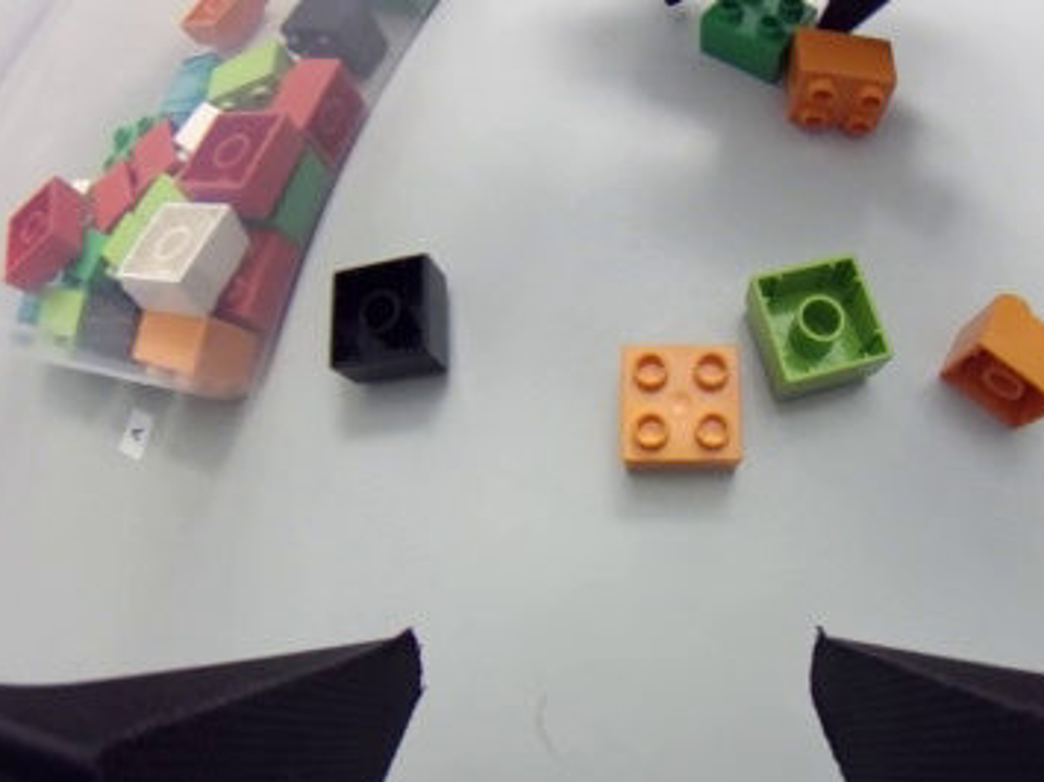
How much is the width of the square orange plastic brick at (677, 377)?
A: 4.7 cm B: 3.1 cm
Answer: B: 3.1 cm
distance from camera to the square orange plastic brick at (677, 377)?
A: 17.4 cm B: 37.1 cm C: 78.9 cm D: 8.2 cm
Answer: A: 17.4 cm
